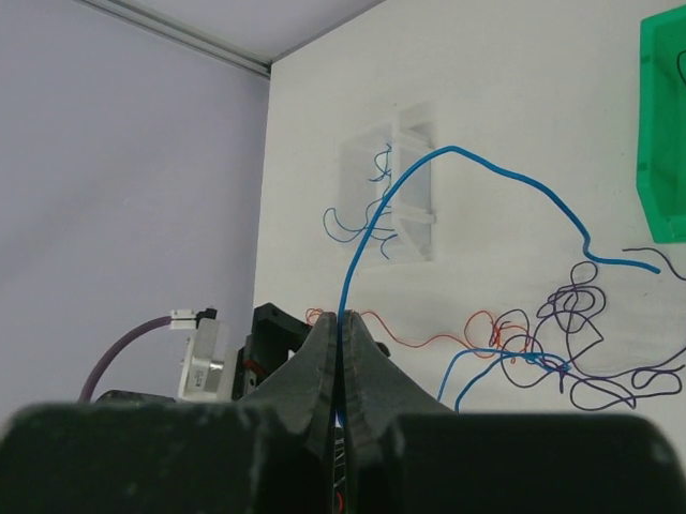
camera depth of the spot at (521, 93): 53.5 cm
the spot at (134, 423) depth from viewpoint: 3.2 cm
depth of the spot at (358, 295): 70.1 cm
